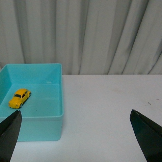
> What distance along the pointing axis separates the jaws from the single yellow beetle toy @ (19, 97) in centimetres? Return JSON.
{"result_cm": 29.9}
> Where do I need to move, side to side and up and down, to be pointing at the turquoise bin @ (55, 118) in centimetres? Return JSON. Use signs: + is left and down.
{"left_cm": 2.2, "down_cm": 14.7}
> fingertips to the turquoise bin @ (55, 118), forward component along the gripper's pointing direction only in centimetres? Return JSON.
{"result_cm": 14.2}
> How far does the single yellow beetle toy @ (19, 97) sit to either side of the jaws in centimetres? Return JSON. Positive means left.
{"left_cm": 15.3}
